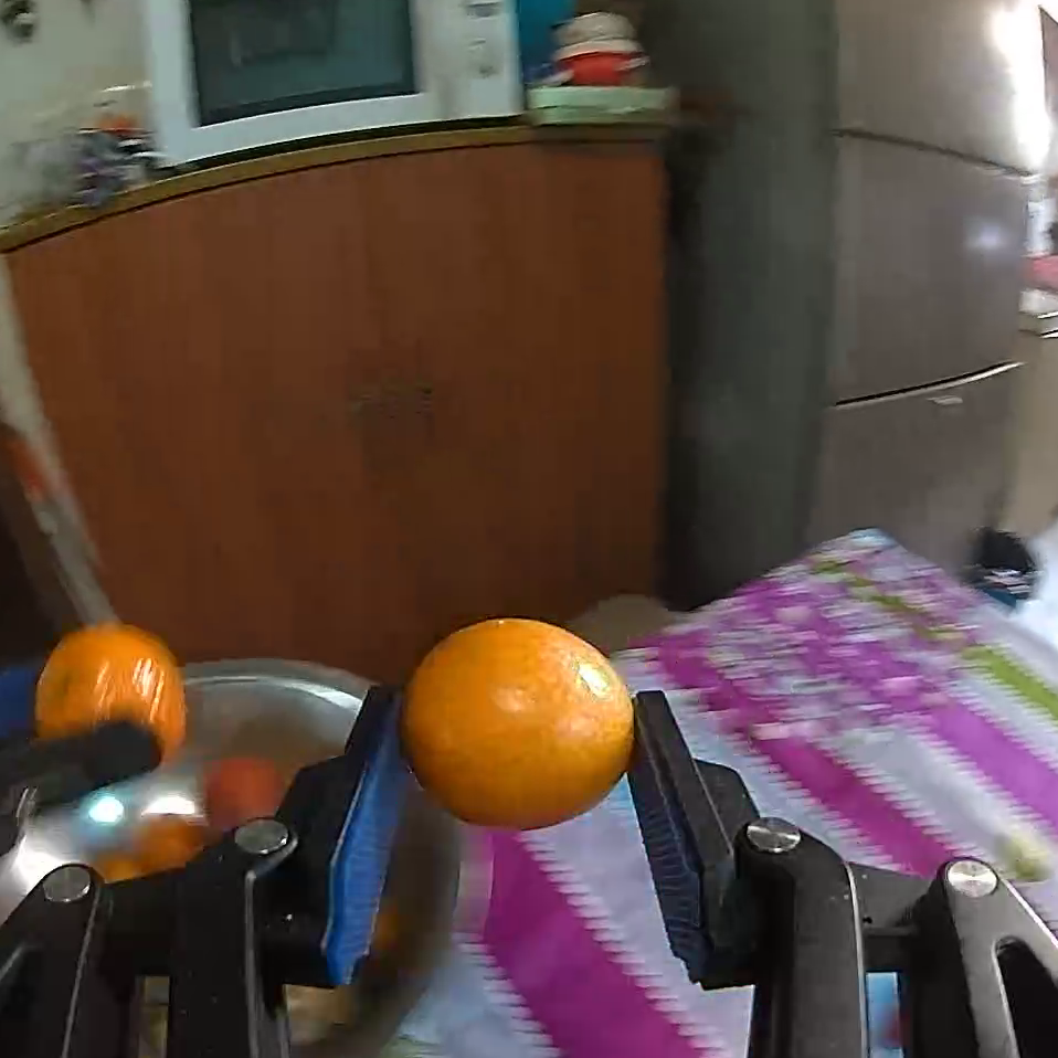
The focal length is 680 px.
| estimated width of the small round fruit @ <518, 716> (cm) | 3.8 |
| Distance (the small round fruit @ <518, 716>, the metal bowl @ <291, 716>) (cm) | 33.1 |
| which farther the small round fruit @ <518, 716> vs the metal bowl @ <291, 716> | metal bowl |
